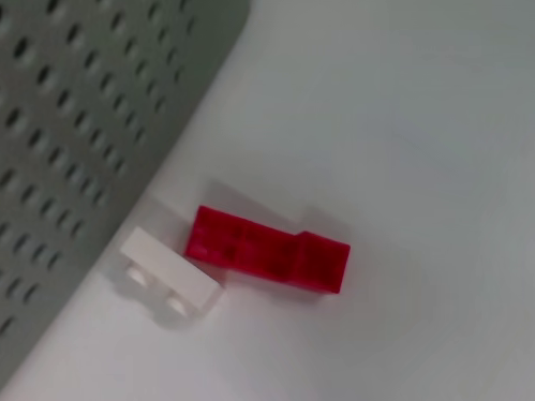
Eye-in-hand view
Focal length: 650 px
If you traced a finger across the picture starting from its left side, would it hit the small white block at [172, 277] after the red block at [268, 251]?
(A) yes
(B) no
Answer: B
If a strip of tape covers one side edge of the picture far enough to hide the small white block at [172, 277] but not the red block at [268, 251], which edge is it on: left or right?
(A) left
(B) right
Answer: A
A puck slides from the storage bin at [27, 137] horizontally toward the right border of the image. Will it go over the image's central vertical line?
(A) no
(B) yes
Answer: B
